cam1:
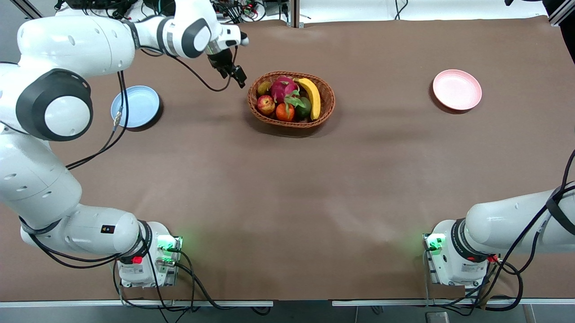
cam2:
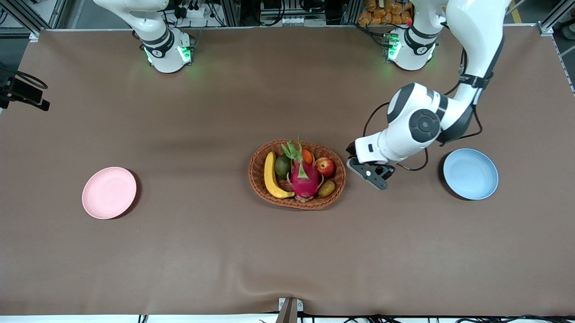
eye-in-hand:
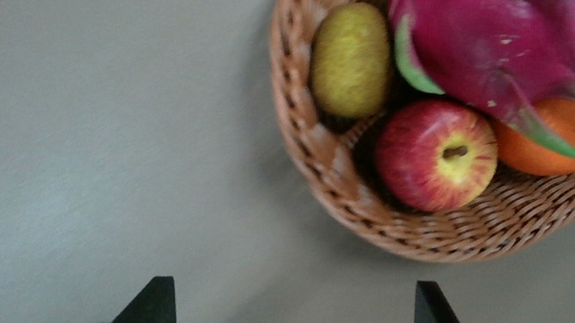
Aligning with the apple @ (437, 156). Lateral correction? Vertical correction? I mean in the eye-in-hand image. 7.7 centimeters to the right, 5.2 centimeters up
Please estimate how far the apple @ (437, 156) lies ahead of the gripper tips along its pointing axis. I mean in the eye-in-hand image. 7.7 centimeters
